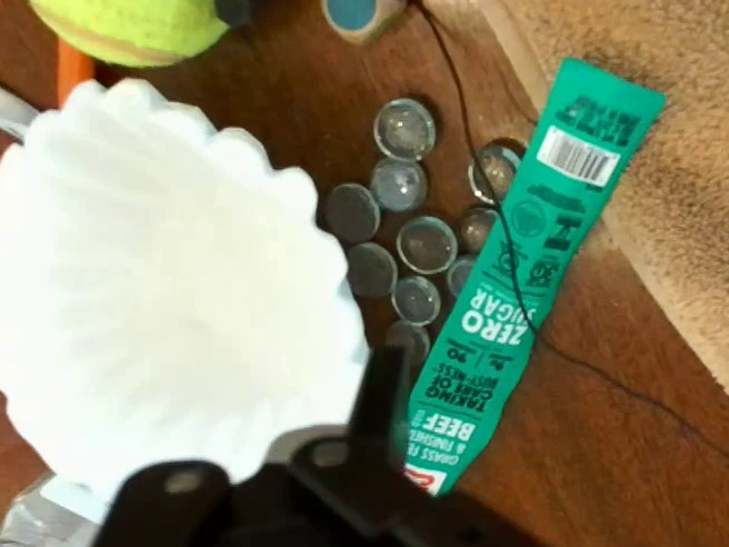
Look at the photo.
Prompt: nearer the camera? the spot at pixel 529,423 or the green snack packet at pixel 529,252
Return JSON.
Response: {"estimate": "green snack packet at pixel 529,252"}

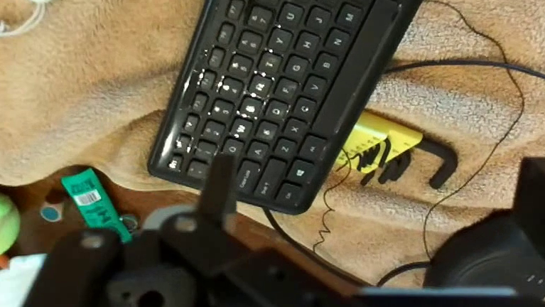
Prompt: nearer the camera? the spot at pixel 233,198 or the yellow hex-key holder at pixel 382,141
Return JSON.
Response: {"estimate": "spot at pixel 233,198"}

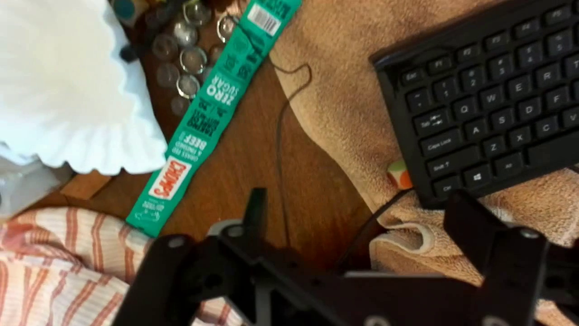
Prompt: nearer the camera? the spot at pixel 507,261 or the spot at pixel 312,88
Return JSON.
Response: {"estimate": "spot at pixel 507,261"}

